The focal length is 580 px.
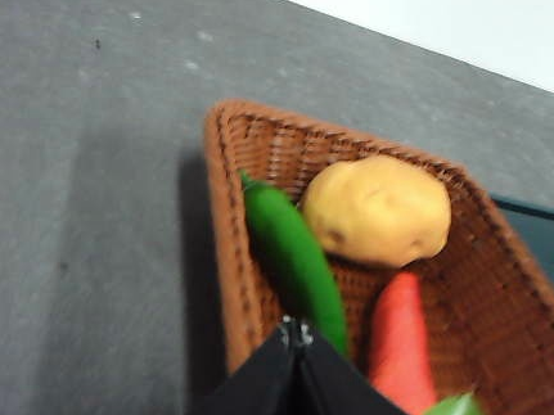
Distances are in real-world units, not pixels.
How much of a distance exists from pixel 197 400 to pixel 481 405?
0.154 m

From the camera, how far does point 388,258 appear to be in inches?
13.16

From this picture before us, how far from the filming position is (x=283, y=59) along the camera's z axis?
60.3 centimetres

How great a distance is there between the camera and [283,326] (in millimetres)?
125

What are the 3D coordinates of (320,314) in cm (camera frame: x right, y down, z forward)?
(2.1, 5.2, 27.9)

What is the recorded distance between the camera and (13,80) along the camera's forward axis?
39.2 centimetres

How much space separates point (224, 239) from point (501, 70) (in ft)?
2.560

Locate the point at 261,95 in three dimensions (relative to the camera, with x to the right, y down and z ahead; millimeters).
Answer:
(-13, -99, 519)

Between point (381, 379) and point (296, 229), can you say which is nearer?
point (381, 379)

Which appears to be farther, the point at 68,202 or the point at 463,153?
the point at 463,153

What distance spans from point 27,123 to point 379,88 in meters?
0.397

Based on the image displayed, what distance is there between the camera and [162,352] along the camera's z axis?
0.890ft

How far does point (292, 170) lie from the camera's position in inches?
14.73

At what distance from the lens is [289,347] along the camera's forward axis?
114 millimetres

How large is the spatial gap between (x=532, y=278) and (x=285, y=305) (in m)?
0.143

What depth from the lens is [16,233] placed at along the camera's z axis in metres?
0.294

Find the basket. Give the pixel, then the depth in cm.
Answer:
[512,323], 32.2 cm
